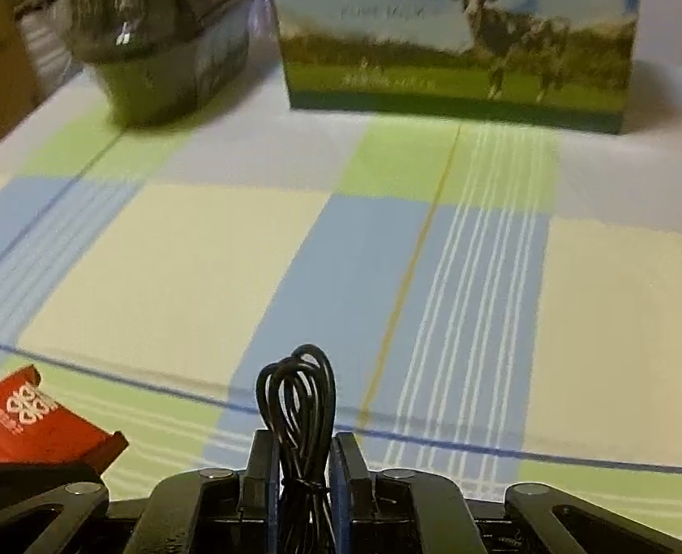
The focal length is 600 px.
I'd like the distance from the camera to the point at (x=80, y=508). Maybe 7.7 cm.
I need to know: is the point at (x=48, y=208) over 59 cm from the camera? nope
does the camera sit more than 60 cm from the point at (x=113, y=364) nope
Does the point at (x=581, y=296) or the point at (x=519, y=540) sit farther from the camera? I'd go with the point at (x=581, y=296).
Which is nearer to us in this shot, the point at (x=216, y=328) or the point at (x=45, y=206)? The point at (x=216, y=328) is closer to the camera.
